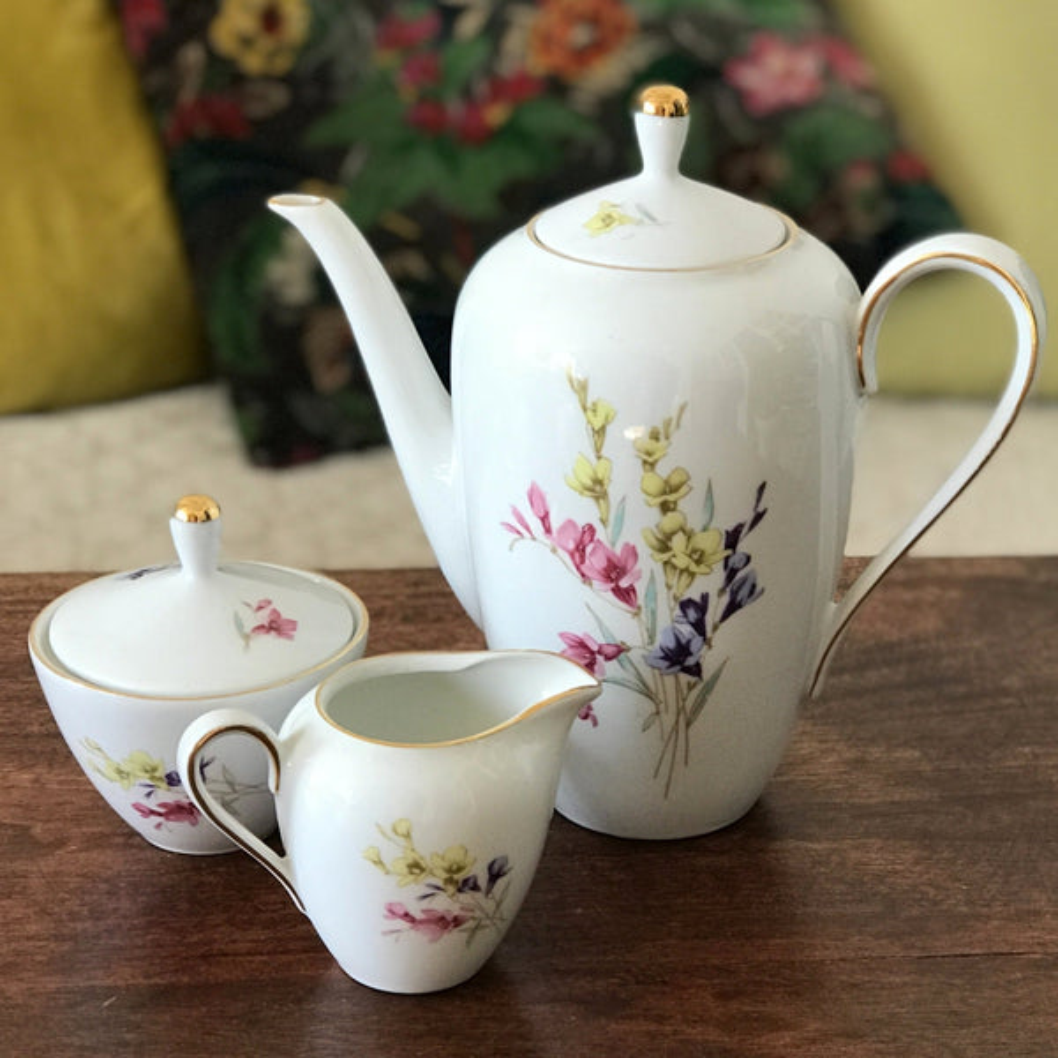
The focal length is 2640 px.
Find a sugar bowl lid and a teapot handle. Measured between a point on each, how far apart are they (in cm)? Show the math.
Sugar bowl lid: pixel (201, 619), depth ≈ 82.5 cm
Teapot handle: pixel (1000, 420), depth ≈ 81.9 cm
Offset in the image plane ≈ 25.6 cm
Depth offset = 82.5 - 81.9 = 0.6 cm
Straight-line distance = √(offset in the image plane² + depth offset²) = √(25.6² + 0.6²) = 25.6 cm
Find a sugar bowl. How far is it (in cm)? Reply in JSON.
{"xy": [187, 672], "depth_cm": 81.0}
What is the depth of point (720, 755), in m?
0.858
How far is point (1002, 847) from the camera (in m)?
0.869
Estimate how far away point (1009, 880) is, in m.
0.849
